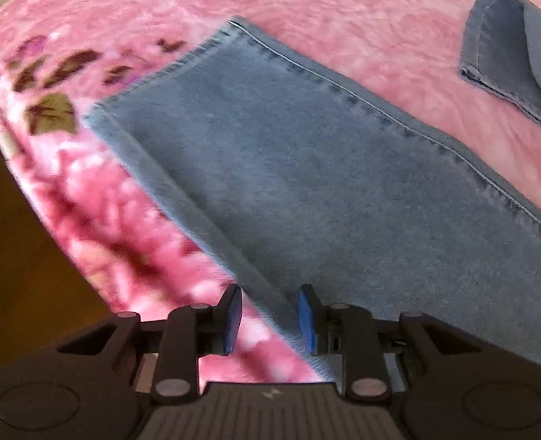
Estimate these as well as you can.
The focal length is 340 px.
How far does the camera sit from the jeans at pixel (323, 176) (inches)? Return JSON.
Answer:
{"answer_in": 8.0}
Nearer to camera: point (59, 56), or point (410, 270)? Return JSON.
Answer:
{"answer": "point (410, 270)"}
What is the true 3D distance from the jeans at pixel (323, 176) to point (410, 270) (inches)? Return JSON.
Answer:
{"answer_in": 3.0}
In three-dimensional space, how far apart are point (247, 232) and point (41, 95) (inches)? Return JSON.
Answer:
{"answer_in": 9.6}
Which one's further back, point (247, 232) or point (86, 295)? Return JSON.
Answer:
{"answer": "point (86, 295)"}
